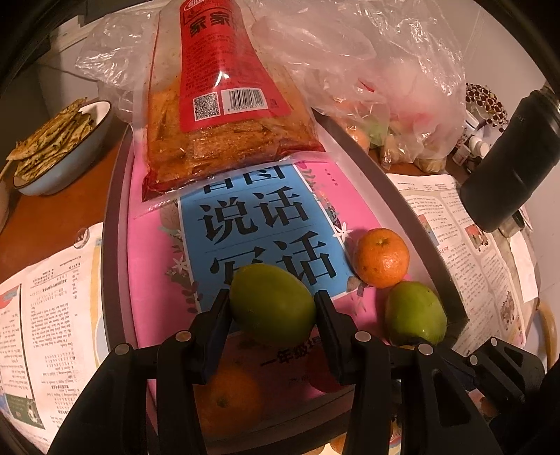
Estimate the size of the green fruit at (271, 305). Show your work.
Physical size ≈ 4.5 cm
Opposite edges: (230, 287), (314, 325)
Size in pixels = √((314 - 230)² + (325 - 287)²) = 92 px
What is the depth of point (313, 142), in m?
0.20
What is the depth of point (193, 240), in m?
0.15
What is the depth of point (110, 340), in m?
0.08
